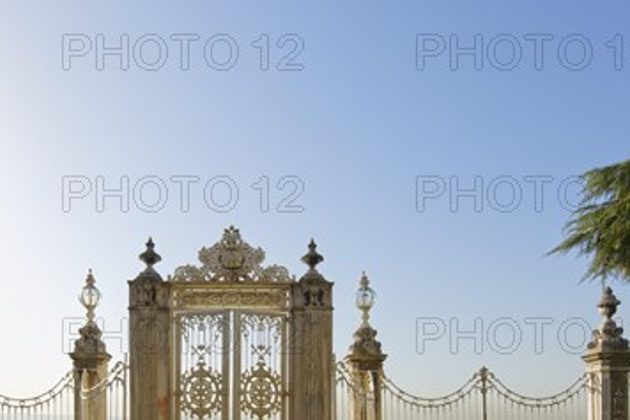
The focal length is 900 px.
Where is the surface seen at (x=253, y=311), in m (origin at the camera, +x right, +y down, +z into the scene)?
(-1.04, 1.71, 15.09)

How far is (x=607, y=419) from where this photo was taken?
1760 cm

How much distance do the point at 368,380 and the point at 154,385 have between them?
4309 mm

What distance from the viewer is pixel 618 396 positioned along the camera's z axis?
17.7 meters

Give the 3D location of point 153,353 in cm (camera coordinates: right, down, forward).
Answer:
(-276, 245, 1508)

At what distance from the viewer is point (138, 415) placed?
1494 centimetres

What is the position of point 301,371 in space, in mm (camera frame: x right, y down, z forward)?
(-230, 2736, 15184)

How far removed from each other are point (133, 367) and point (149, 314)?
0.94 m

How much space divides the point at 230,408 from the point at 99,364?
340cm

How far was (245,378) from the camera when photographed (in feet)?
48.8

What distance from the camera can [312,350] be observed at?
602 inches

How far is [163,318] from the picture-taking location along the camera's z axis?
15247mm

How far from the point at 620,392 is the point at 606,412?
470 mm

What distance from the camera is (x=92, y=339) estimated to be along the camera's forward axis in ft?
55.3

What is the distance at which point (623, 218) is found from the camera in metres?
12.7

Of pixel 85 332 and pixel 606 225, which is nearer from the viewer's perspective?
pixel 606 225

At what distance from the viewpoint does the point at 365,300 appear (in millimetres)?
17321

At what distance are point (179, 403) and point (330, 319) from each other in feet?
9.60

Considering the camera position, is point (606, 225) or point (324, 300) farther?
point (324, 300)

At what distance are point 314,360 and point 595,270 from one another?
15.8 feet
